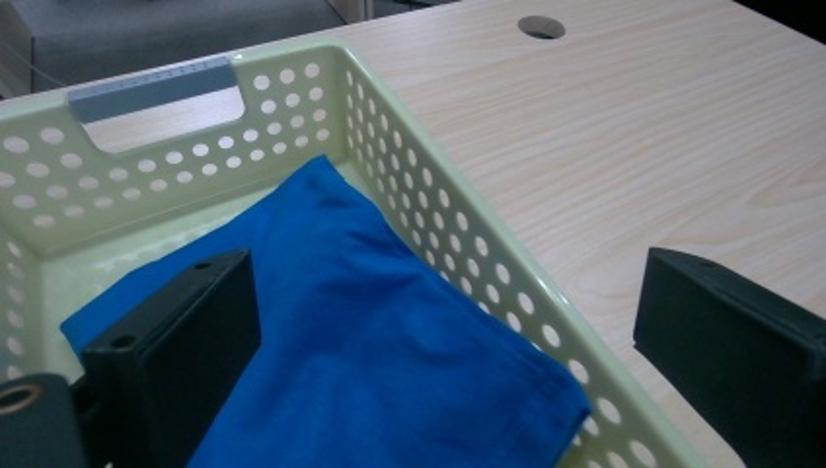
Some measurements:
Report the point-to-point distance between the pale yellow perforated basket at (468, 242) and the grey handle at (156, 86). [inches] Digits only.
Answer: 7
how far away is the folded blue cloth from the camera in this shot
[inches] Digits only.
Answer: 7
